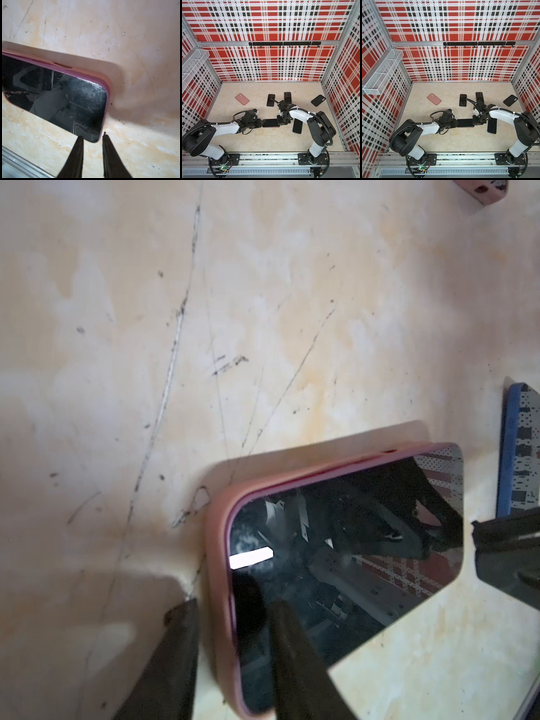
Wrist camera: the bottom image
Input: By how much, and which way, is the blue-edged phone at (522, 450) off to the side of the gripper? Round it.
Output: Right 24 cm
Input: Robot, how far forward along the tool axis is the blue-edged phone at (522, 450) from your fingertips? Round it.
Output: About 15 cm
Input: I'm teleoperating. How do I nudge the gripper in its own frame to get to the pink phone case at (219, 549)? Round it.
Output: Left 0 cm, then up 2 cm, then forward 1 cm
